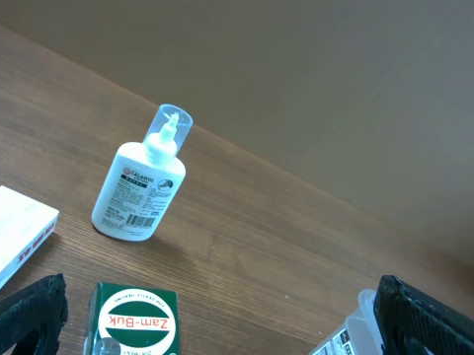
To bring the green Zam-Buk box at (133, 312) to the middle of the view, should the viewport pan right or left?
Answer: Left.
If you counted objects on each side of the photo's vertical midline, which side's count, right or left, would leave out the green Zam-Buk box at (133, 312)?
Answer: Right.
